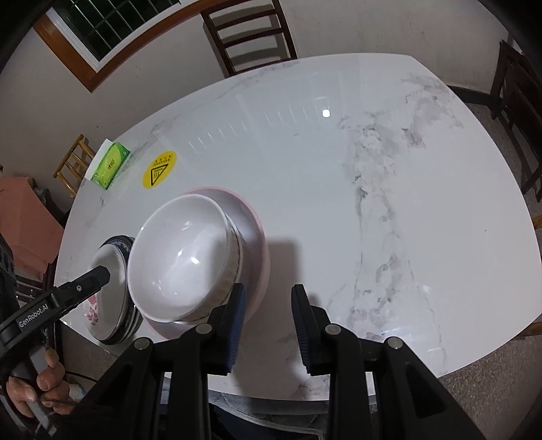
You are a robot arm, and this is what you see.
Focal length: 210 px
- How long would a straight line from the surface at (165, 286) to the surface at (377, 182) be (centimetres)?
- 27.2 cm
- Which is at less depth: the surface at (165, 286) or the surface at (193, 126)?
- the surface at (165, 286)
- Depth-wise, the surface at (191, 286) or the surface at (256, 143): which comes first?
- the surface at (191, 286)
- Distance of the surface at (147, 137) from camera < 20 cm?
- no
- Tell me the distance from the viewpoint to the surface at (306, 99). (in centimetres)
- 33.0 cm
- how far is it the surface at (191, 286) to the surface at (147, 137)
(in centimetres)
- 51.4 cm
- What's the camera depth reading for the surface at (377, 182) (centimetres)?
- 23.0 cm
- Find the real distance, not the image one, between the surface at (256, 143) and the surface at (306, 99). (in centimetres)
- 14.2 cm
